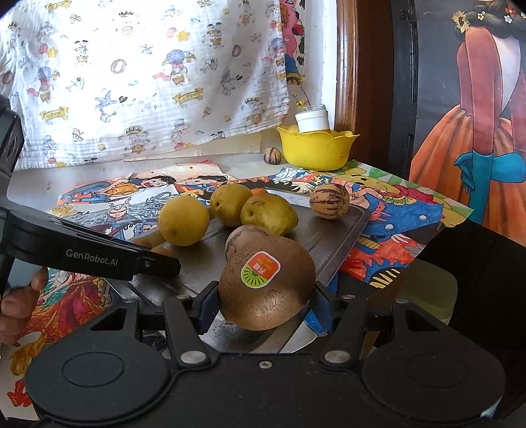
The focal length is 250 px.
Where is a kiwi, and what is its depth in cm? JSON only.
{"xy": [268, 286], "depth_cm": 11.4}
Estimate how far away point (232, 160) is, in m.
0.636
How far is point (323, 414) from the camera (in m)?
0.038
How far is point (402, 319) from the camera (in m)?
0.070
